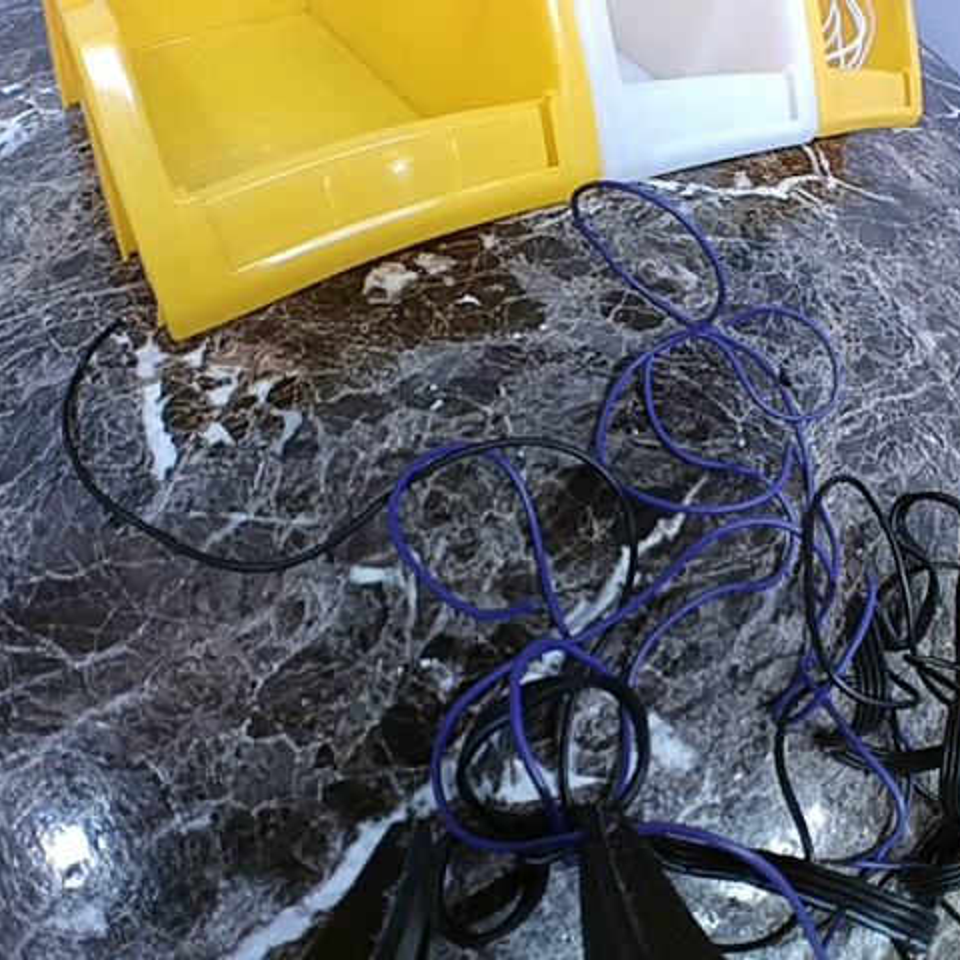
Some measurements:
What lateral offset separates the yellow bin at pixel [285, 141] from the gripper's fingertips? 7.0 cm to the left.
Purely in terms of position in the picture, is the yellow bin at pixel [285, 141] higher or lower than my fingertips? Higher.
